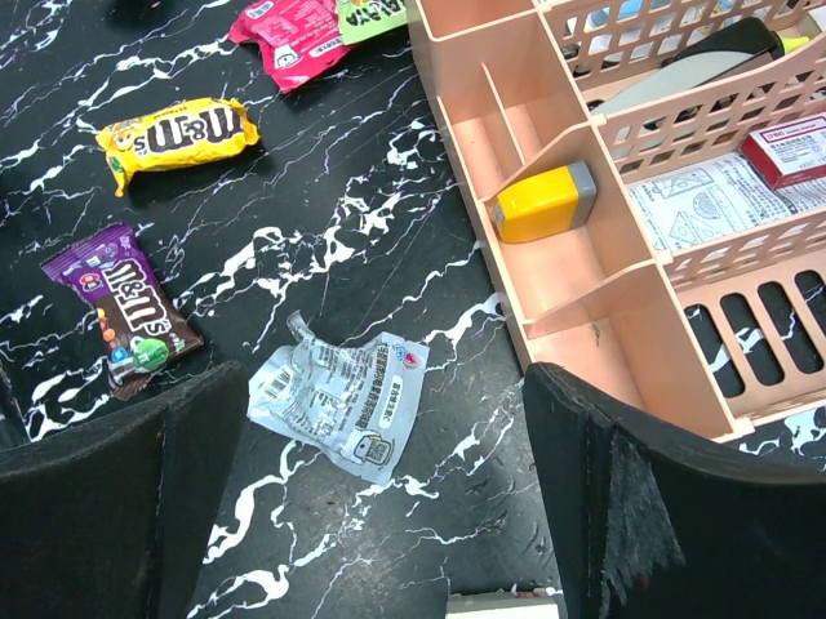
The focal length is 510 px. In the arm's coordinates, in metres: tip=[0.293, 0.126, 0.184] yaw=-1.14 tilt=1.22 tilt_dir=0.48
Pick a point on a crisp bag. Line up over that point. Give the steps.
Crisp bag: pixel (342, 400)
Spot straight below the gripper: (428, 433)
Gap right in the picture ≈ -0.046 m
Gap up in the picture ≈ 0.017 m
Picture right, in the arm's axes = (cos(yaw), sin(yaw)) = (cos(-1.14), sin(-1.14)) = (0.418, -0.909)
Picture up, in the arm's axes = (-sin(yaw), cos(yaw)) = (0.909, 0.418)
Move = gap right * picture right + gap up * picture up = -0.046 * (0.418, -0.909) + 0.017 * (0.909, 0.418) = (-0.004, 0.049) m
Goal = tip + move = (0.293, 0.126) + (-0.004, 0.049) = (0.289, 0.175) m
Distance to move = sqrt((-0.004)^2 + 0.049^2) = 0.049 m
Lined up before the move (within 0.02 m)? 0.049 >= 0.02, so no
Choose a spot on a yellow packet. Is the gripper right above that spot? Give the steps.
Yellow packet: pixel (204, 129)
Spot straight below the gripper: (428, 433)
Gap right in the picture ≈ -0.157 m
Gap up in the picture ≈ 0.215 m
Picture right, in the arm's axes = (cos(yaw), sin(yaw)) = (cos(-1.14), sin(-1.14)) = (0.418, -0.909)
Picture up, in the arm's axes = (-sin(yaw), cos(yaw)) = (0.909, 0.418)
Move = gap right * picture right + gap up * picture up = -0.157 * (0.418, -0.909) + 0.215 * (0.909, 0.418) = (0.130, 0.233) m
Goal = tip + move = (0.293, 0.126) + (0.130, 0.233) = (0.423, 0.359) m
Distance to move = sqrt(0.130^2 + 0.233^2) = 0.267 m
Lined up (within 0.02 m)? 0.267 >= 0.02, so no
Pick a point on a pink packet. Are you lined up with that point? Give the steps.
Pink packet: pixel (297, 35)
Spot straight below the gripper: (428, 433)
Gap right in the picture ≈ -0.096 m
Gap up in the picture ≈ 0.304 m
Picture right, in the arm's axes = (cos(yaw), sin(yaw)) = (cos(-1.14), sin(-1.14)) = (0.418, -0.909)
Picture up, in the arm's axes = (-sin(yaw), cos(yaw)) = (0.909, 0.418)
Move = gap right * picture right + gap up * picture up = -0.096 * (0.418, -0.909) + 0.304 * (0.909, 0.418) = (0.236, 0.214) m
Goal = tip + move = (0.293, 0.126) + (0.236, 0.214) = (0.529, 0.340) m
Distance to move = sqrt(0.236^2 + 0.214^2) = 0.319 m
Lined up (within 0.02 m)? 0.319 >= 0.02, so no
